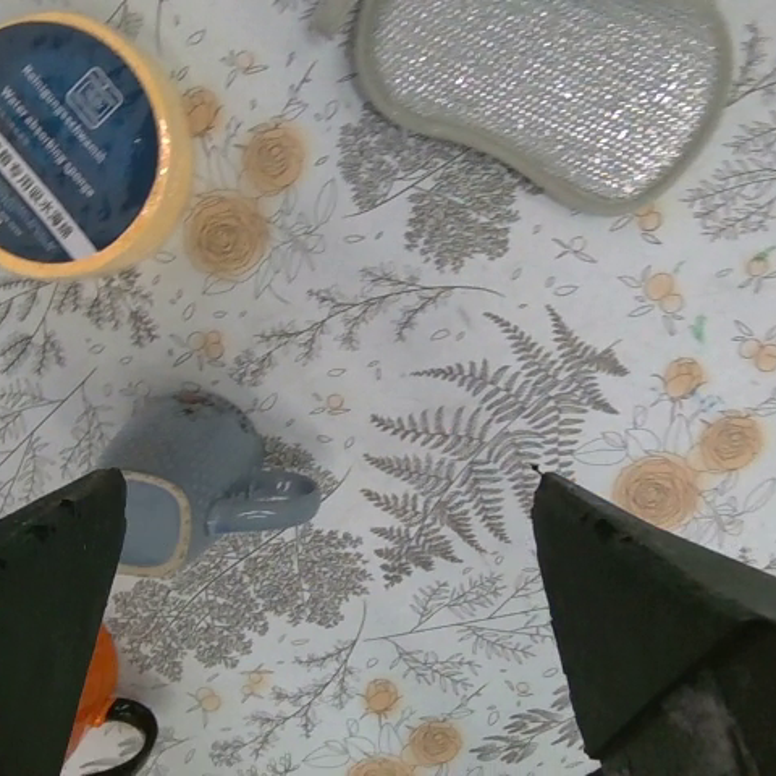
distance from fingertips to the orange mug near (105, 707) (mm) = 280
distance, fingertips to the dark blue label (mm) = 215
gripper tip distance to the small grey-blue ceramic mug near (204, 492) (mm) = 130
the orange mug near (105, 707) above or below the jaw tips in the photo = below
